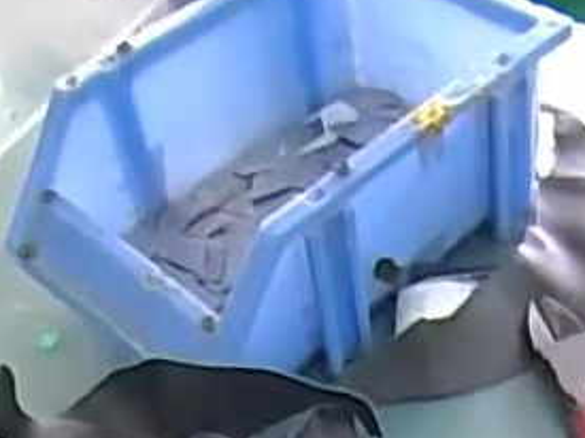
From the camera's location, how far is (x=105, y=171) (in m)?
0.46

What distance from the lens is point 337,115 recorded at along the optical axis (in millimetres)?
518

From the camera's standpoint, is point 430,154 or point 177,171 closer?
point 430,154

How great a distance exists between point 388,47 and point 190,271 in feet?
0.43

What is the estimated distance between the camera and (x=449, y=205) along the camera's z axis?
0.44 metres

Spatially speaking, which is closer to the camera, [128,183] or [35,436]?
[35,436]

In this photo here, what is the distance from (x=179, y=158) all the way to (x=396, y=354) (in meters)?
0.13

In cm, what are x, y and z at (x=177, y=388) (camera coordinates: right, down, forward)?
(-3.6, 5.3, 38.4)

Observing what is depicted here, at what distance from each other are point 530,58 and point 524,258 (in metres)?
0.07

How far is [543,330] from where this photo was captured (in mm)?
415

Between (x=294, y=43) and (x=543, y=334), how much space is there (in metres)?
0.16

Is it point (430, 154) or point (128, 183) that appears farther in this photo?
point (128, 183)

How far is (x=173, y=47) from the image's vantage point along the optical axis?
46.1 centimetres

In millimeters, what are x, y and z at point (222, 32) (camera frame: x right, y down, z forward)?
(-26, -71, 474)

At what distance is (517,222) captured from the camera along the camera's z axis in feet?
1.48

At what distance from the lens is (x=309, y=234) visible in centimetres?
37.8

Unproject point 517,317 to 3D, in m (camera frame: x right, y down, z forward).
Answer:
(0.078, 0.034, 0.419)

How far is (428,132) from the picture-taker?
0.40 m

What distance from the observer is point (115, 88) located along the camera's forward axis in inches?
17.65

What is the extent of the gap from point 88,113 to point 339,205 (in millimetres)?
114

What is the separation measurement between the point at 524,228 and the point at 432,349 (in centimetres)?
6.7
